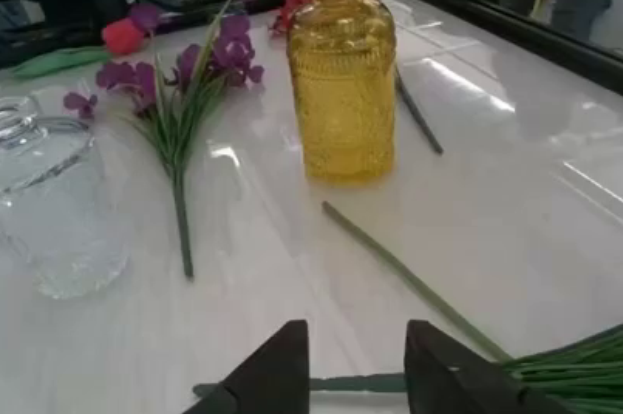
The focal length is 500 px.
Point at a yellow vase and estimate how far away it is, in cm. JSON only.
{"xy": [340, 34], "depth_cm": 27.1}
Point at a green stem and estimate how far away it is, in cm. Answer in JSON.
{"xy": [368, 241], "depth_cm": 27.9}
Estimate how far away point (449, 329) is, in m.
0.230
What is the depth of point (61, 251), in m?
0.251
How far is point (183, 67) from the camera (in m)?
0.438
